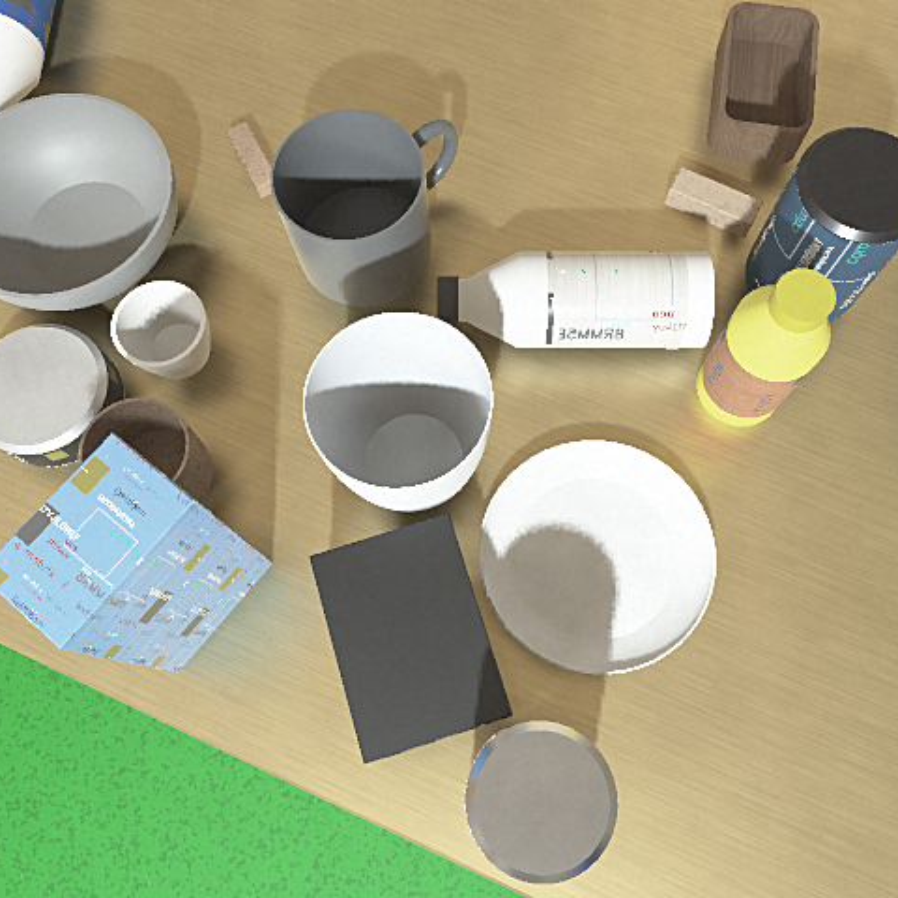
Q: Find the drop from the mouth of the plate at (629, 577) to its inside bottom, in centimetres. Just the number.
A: 1.3
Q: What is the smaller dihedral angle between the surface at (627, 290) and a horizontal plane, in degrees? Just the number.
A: 16
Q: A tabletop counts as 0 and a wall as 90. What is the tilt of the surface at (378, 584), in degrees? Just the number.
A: 0
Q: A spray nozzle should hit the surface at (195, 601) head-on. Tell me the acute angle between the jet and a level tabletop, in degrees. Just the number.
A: 0
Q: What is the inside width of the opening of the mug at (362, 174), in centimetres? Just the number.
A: 8.8
